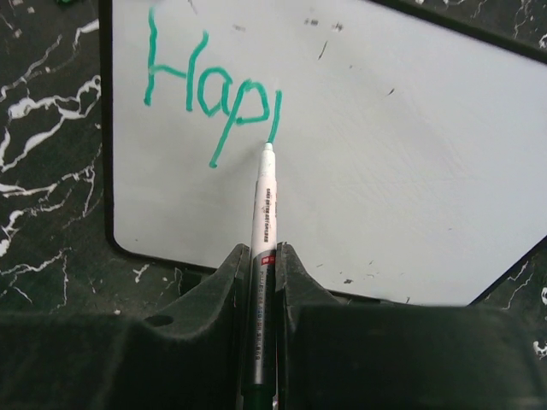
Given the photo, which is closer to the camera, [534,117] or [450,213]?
[534,117]

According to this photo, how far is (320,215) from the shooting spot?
0.820 feet

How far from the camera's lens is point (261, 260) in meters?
0.14

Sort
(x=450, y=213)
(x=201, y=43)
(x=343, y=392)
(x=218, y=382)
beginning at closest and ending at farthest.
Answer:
(x=343, y=392) → (x=218, y=382) → (x=201, y=43) → (x=450, y=213)

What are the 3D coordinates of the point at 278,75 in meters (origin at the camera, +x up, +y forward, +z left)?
(0.065, 0.186, -0.002)

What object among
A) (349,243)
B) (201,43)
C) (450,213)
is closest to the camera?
(201,43)

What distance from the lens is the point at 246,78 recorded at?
186 millimetres

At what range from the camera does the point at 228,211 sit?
0.812 feet

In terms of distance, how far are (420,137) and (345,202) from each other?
6.2 cm

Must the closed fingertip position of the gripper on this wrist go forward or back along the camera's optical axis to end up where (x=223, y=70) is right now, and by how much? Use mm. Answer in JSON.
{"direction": "forward", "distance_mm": 34}

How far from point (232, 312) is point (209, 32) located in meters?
0.13

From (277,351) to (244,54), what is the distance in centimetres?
13.6

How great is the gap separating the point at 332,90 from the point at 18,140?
9.85 inches

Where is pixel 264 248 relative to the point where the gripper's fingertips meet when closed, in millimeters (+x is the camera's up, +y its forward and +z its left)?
(3, -8, -1)

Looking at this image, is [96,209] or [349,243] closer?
[349,243]

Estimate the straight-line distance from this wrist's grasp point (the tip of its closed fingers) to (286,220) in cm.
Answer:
10.6

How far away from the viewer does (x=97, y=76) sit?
0.31 meters

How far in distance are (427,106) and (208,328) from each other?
0.566 ft

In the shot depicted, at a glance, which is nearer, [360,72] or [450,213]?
[360,72]

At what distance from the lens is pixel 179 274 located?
30.2 centimetres

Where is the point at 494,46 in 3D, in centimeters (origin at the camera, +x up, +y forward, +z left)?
(7.4, 17.0, -10.4)

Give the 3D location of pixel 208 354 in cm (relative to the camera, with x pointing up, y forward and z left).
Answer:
(-2.5, 6.2, 1.1)

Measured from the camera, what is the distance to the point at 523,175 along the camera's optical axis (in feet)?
0.71

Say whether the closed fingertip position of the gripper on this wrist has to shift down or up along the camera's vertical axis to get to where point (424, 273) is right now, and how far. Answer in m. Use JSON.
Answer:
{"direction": "down", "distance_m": 0.034}

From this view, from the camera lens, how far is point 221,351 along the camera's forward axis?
2.94 inches

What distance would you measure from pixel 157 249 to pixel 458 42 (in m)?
0.23

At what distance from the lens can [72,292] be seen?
28.2 cm
